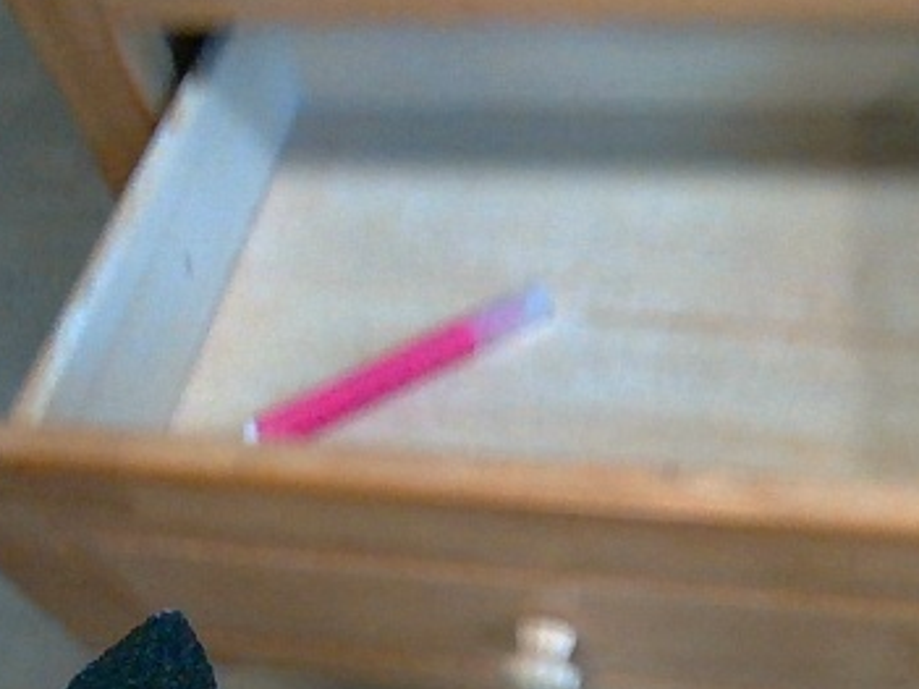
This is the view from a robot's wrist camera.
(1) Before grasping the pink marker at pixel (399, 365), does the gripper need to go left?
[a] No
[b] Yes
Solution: [b] Yes
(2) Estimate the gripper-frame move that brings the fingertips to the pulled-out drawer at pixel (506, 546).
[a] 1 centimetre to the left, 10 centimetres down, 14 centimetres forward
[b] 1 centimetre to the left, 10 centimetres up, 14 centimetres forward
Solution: [a] 1 centimetre to the left, 10 centimetres down, 14 centimetres forward
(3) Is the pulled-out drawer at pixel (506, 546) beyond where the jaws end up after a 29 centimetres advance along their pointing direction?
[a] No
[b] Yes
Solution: [a] No
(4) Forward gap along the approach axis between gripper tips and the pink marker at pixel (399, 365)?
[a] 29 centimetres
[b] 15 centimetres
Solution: [a] 29 centimetres
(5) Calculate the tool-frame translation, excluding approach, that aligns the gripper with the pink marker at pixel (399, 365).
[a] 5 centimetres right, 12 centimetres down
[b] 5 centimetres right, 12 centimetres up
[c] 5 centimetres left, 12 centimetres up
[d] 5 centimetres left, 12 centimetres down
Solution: [d] 5 centimetres left, 12 centimetres down
